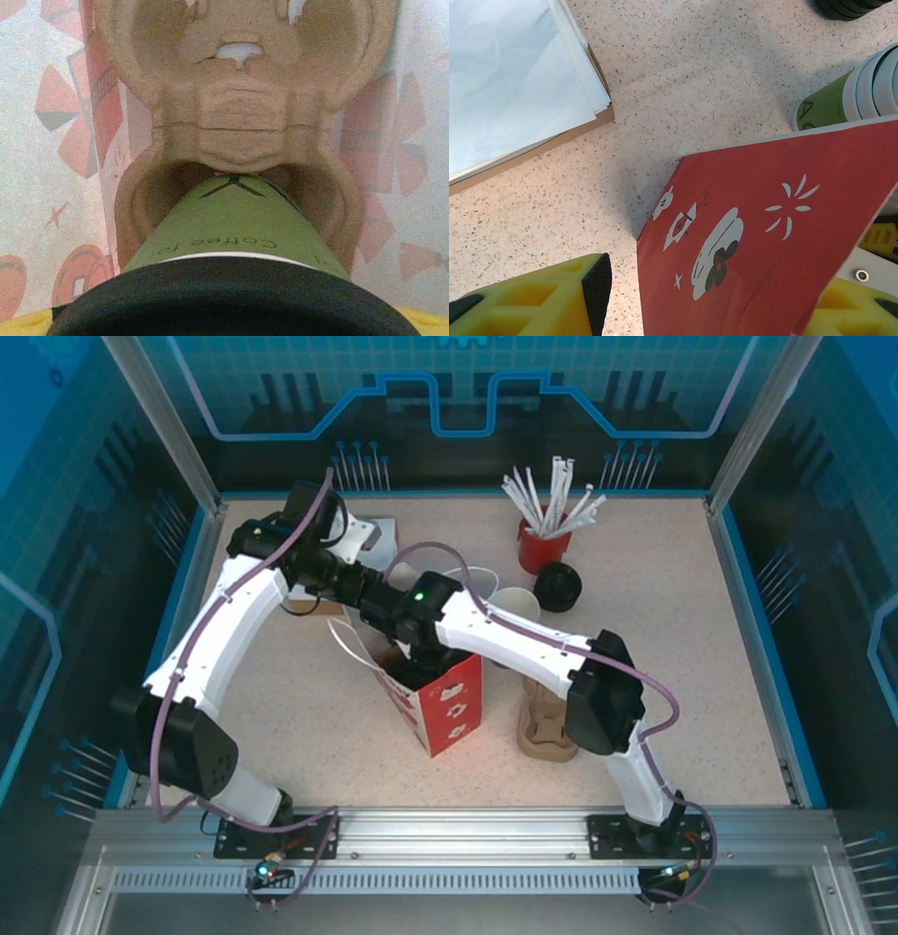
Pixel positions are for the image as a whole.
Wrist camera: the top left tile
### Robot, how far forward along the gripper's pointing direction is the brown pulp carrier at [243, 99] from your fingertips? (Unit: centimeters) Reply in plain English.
The axial distance from the jaws to the brown pulp carrier at [243, 99] is 7.6cm.

